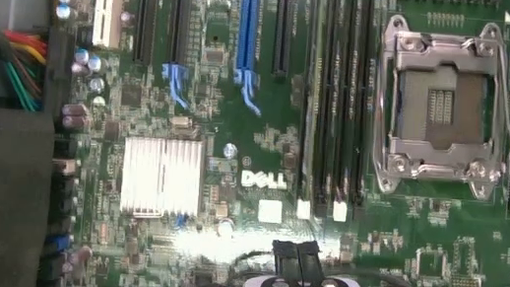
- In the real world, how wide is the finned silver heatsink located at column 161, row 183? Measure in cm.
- 4.6 centimetres
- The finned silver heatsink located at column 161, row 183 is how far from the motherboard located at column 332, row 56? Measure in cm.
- 12.3 centimetres
